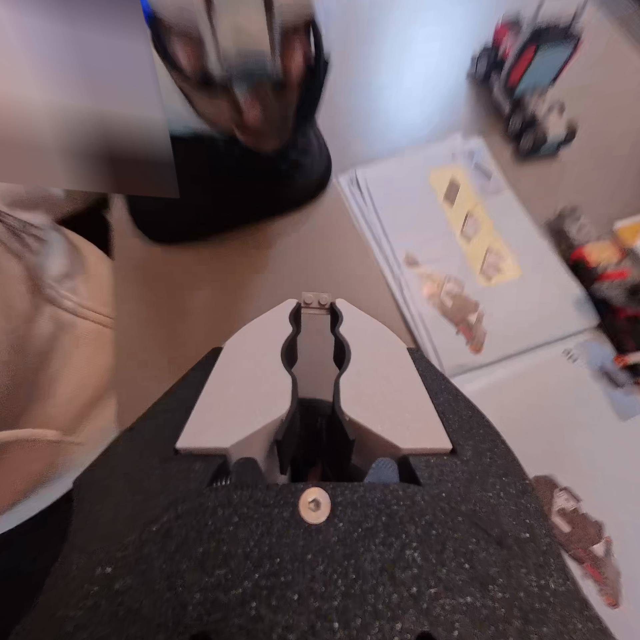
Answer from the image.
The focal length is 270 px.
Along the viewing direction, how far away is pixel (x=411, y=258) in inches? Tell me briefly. Depth: 8.7 inches.
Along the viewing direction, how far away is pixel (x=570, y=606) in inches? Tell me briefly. Depth: 1.7 inches.
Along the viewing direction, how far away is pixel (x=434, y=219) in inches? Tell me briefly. Depth: 9.1 inches.
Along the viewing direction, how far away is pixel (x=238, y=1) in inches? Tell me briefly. Depth: 3.1 inches.
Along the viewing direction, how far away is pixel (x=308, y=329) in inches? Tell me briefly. Depth: 8.2 inches.
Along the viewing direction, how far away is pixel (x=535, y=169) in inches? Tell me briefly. Depth: 9.6 inches.
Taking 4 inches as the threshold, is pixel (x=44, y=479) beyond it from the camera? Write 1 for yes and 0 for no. 1
